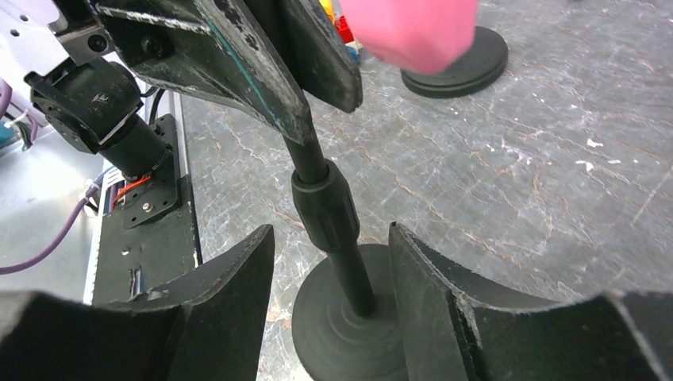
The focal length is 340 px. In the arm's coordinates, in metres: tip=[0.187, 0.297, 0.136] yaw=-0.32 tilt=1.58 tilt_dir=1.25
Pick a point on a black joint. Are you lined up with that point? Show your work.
Black joint: pixel (323, 198)
Going straight down, the gripper lands at: (331, 230)
Offset right in the image: about 0.003 m
Offset up in the image: about -0.001 m
Image right, in the arm's axes = (cos(yaw), sin(yaw)) = (cos(-0.32), sin(-0.32)) = (0.949, -0.315)
Image up, in the arm's axes = (-sin(yaw), cos(yaw)) = (0.315, 0.949)
Move = offset right * image right + offset up * image up = 0.003 * (0.949, -0.315) + (-0.001) * (0.315, 0.949) = (0.003, -0.002) m
Goal = tip + move = (0.187, 0.297) + (0.003, -0.002) = (0.190, 0.295) m
Length of the move = sqrt(0.003^2 + (-0.002)^2) = 0.004 m
Lined up (within 0.02 m)? 0.004 < 0.02, so yes
